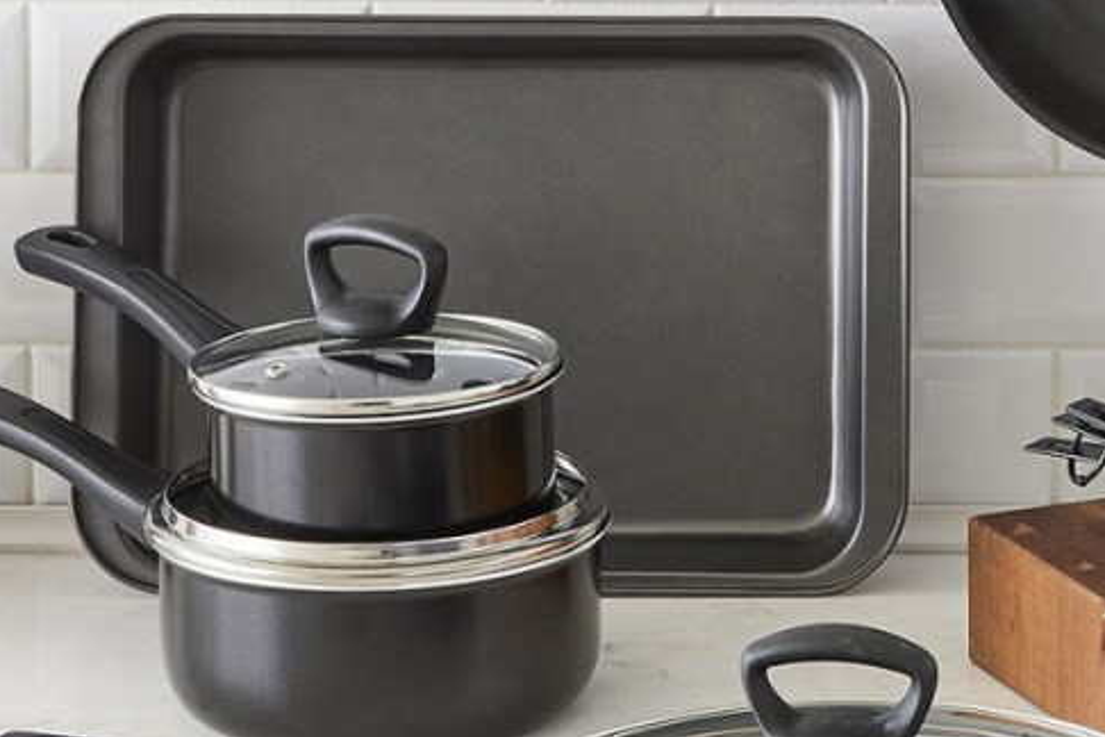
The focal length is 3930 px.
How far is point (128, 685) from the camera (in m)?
1.753
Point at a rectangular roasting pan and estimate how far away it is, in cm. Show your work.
Position in the image: (553, 233)
Opposite edges: (78, 128), (903, 344)
Size in the image = √((903 - 78)² + (344 - 128)²) = 853 px
Real size ≈ 41.5 cm
Distance = focal length · real size / size in the image = 3930 · 41.5 / 853 = 191.2 cm
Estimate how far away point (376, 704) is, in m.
1.616
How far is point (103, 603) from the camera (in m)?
1.869
